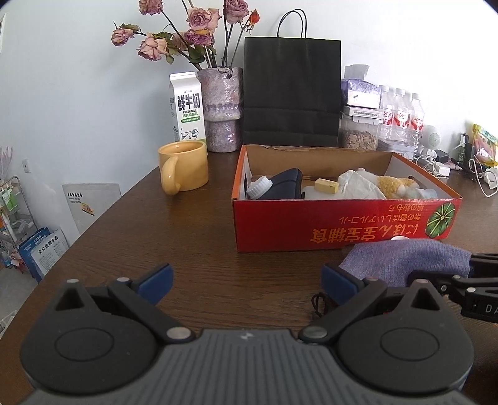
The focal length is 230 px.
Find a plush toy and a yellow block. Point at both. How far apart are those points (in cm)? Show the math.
Plush toy: pixel (393, 187), depth ≈ 30.0 cm
Yellow block: pixel (324, 186), depth ≈ 31.4 cm
Difference in the image plane ≈ 11.2 cm
Depth difference = 31.4 - 30.0 = 1.4 cm
Straight-line distance = √(difference in the image plane² + depth difference²) = √(11.2² + 1.4²) = 11.3 cm
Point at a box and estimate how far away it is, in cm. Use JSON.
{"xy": [270, 225], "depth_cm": 25.3}
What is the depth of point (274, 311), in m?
0.202
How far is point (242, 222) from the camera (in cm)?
25.2
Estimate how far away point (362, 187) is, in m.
0.331
